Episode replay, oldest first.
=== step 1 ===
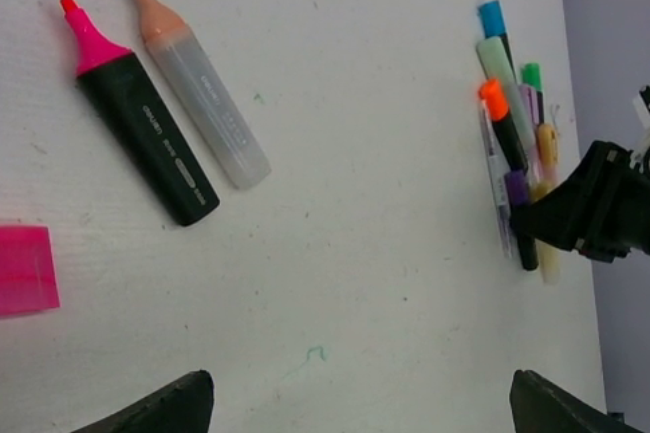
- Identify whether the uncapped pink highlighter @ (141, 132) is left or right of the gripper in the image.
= left
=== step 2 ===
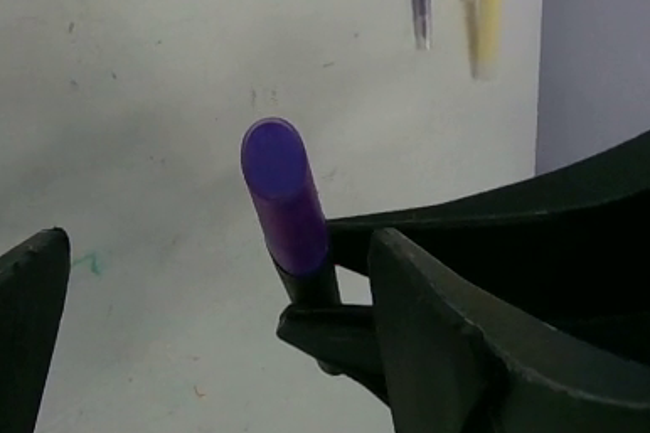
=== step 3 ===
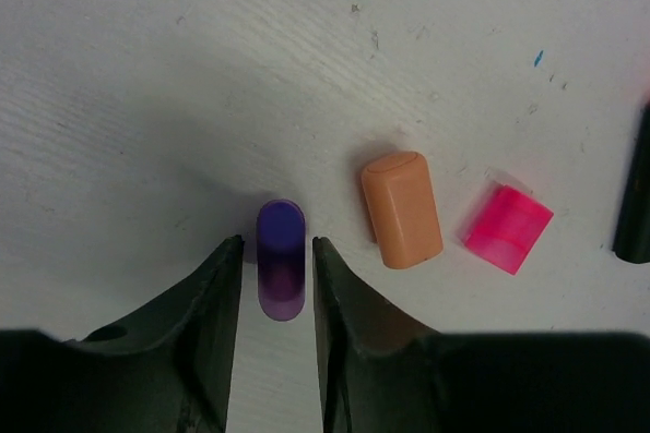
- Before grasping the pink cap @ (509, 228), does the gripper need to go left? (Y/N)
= N
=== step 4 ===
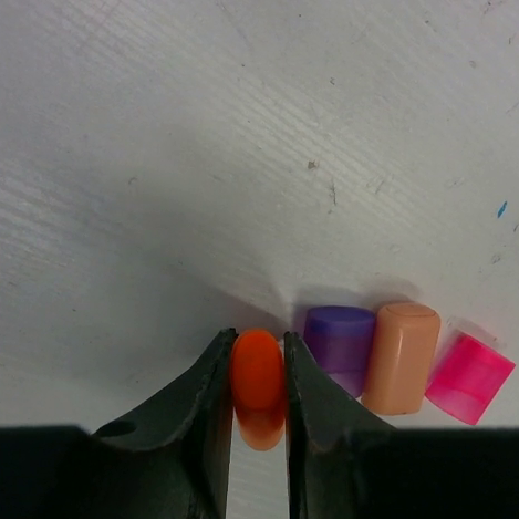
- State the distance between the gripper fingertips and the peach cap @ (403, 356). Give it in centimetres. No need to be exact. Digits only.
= 5
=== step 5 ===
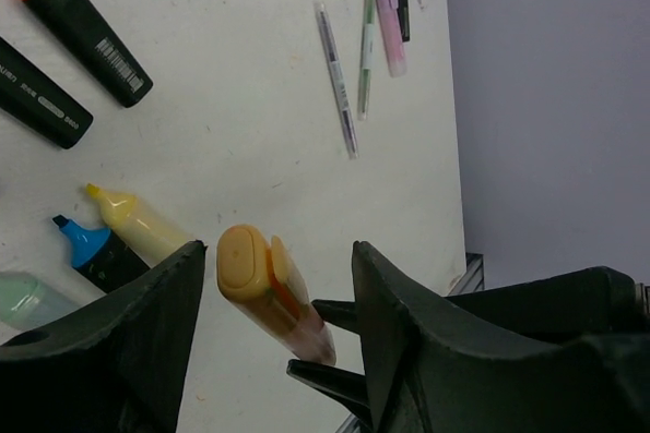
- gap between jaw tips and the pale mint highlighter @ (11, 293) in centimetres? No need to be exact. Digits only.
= 15
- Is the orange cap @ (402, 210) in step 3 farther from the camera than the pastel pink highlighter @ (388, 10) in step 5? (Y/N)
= N
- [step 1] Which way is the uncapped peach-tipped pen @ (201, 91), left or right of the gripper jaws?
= left
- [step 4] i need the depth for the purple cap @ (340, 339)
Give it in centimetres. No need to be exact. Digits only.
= 15
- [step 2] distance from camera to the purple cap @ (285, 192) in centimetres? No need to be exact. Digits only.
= 15
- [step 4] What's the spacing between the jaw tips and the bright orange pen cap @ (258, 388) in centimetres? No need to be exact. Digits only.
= 3
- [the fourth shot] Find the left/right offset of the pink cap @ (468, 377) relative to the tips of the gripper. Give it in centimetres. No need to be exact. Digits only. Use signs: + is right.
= 8
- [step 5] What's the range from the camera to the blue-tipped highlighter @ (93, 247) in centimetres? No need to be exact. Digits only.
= 23
